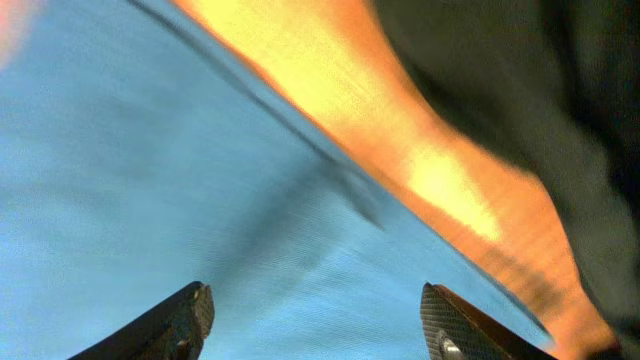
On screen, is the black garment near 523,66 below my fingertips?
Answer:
no
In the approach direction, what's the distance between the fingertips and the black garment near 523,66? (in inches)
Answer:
3.0 inches
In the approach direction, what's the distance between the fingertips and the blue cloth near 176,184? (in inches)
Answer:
4.1 inches
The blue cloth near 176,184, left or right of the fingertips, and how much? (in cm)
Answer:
8.5 centimetres to the left
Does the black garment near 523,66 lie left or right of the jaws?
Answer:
right
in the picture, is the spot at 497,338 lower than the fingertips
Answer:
yes
